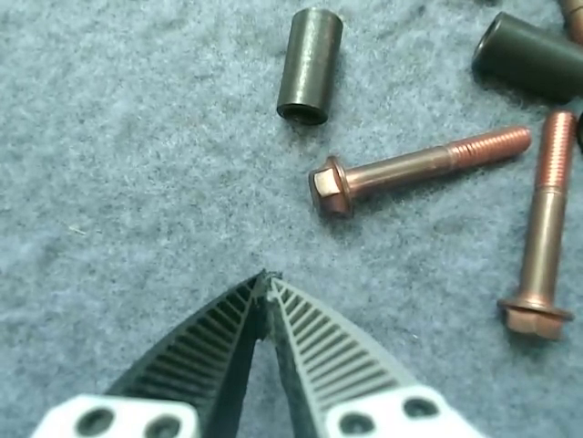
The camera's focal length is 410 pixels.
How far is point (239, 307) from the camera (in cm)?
11.3
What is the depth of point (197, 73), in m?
0.149
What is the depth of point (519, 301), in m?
0.126
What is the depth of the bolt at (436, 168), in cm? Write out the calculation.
Actual size ≈ 7.0 cm
Opposite edges: (312, 189), (511, 157)
Apparent size = √((511 - 312)² + (189 - 157)²) = 202 px
Depth = focal length × actual size / apparent size = 410 × 7.0 / 202 = 14.2 cm
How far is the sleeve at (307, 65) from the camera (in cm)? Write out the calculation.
Actual size ≈ 1.7 cm
Opposite edges: (285, 61), (334, 70)
Apparent size = √((334 - 285)² + (70 - 61)²) = 50 px
Depth = focal length × actual size / apparent size = 410 × 1.7 / 50 = 13.9 cm
